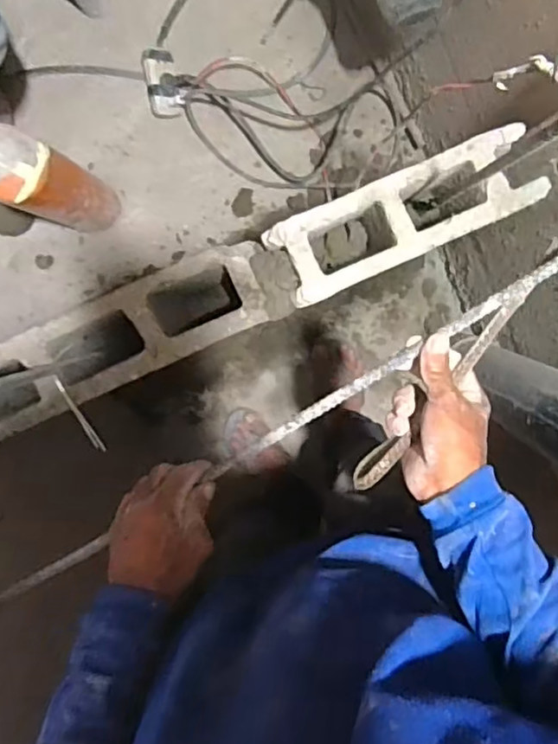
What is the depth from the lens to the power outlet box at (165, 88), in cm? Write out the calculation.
Edges: (156, 48), (170, 118)
Physical size across the view ≈ 13.8 cm
Apparent size = √((170 - 156)² + (118 - 48)²) = 71 px
Focal length ≈ 620 px
Depth = focal length · physical size / apparent size = 620 · 13.8 / 71 = 120.5 cm
